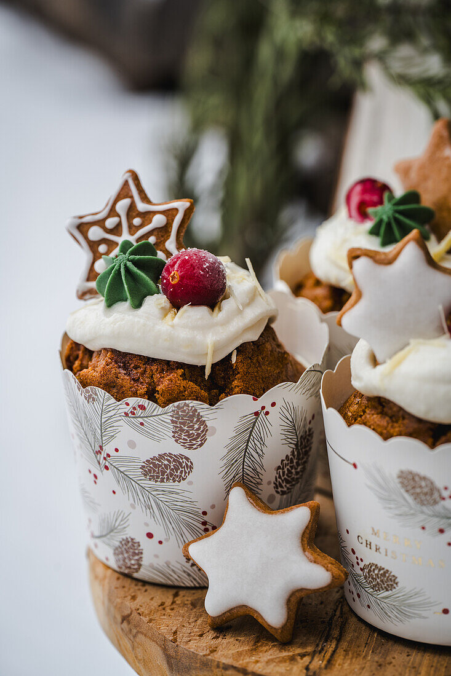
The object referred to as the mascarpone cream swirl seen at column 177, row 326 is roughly 5 centimetres long.
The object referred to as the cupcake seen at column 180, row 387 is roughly 11 centimetres long.
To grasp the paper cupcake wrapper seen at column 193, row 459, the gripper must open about 7 centimetres.
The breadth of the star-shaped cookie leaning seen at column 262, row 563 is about 4 centimetres.
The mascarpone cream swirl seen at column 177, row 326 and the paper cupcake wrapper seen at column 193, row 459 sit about 3 centimetres from each other.
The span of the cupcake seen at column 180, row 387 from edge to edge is 7 centimetres.
